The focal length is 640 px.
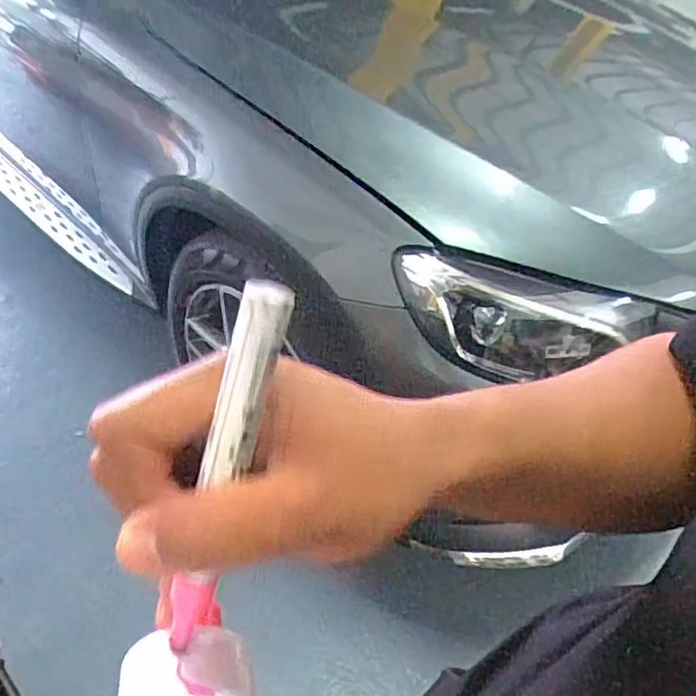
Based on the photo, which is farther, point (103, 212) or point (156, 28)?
point (103, 212)

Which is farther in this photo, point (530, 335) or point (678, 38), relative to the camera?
point (678, 38)

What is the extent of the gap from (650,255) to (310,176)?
666mm

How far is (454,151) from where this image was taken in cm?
103.7

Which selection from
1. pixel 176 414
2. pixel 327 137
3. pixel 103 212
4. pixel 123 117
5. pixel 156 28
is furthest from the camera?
pixel 103 212

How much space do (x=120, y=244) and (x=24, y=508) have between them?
0.748 metres

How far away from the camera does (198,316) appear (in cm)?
154.1

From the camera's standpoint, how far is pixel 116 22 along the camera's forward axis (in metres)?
1.378

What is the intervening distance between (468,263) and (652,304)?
32.8 cm

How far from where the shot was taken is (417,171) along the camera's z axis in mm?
1029

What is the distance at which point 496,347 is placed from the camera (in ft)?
3.477

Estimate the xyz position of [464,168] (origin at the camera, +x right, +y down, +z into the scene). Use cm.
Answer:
(18.9, -29.1, 103.4)

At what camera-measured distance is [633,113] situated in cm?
229.9

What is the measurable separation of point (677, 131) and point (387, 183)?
6.194 feet

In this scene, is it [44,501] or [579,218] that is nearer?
[579,218]

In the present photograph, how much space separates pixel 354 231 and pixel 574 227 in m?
0.400

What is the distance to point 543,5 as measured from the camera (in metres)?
1.886

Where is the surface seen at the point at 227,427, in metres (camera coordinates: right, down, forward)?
(-0.037, 0.024, 0.197)

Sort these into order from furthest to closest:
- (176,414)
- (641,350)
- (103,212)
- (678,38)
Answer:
(678,38), (103,212), (641,350), (176,414)

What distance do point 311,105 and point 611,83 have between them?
5.376 feet

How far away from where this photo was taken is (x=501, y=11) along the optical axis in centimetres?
191.5

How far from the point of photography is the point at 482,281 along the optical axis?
102.3 centimetres

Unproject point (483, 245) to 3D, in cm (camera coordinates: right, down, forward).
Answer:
(24.4, -18.4, 114.5)
